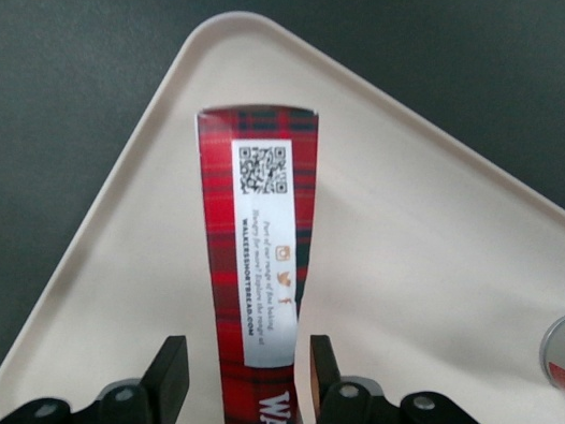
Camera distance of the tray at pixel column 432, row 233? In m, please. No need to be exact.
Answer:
0.25 metres from the camera.
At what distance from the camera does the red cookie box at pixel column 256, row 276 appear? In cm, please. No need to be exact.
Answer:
Maybe 13 centimetres.
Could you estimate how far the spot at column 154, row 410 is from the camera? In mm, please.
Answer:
The camera is 119 millimetres from the spot at column 154, row 410.
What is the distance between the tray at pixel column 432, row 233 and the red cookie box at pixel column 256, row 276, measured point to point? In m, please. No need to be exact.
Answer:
Roughly 0.16 metres.
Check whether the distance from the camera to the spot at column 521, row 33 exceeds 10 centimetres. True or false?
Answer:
true
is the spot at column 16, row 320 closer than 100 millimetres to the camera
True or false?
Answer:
false
